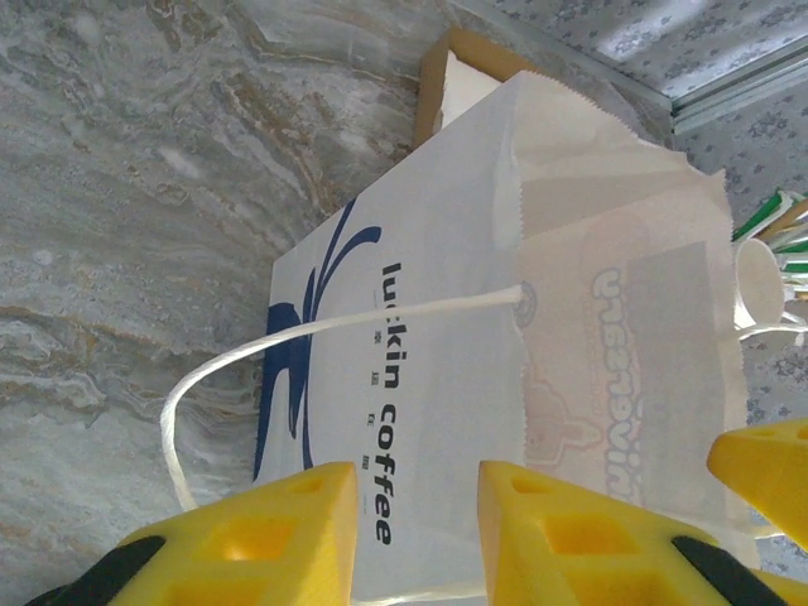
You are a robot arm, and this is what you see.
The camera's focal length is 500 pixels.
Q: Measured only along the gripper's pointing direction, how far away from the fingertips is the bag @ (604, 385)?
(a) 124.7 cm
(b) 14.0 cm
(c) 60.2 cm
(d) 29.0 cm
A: b
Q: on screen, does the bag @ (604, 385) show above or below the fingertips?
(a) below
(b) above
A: b
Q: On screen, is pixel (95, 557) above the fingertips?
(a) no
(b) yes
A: a
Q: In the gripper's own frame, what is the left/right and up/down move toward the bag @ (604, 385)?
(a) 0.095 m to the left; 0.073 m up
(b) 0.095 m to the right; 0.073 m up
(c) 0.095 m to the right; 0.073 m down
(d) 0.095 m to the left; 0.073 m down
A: c
